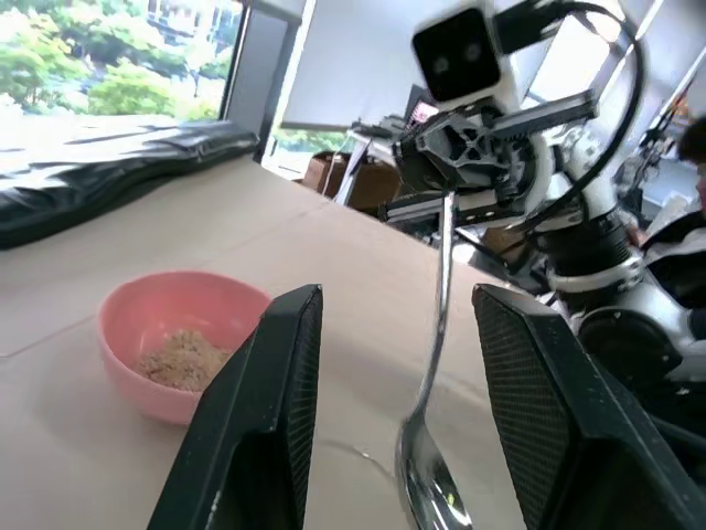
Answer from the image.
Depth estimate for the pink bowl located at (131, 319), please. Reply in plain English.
I'd estimate 30.8cm.
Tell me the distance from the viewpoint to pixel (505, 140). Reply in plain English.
That's 20.4cm.
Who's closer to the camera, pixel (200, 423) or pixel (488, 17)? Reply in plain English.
Pixel (200, 423) is the nearer one.
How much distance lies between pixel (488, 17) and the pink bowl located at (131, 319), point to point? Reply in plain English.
About 28.8cm.
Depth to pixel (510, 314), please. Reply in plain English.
It's about 8.0cm away.
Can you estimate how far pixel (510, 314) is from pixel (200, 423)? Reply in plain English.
That's roughly 5.5cm.
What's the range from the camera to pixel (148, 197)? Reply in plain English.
55.3cm or so.
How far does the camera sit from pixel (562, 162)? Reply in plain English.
The camera is 28.5cm from pixel (562, 162).
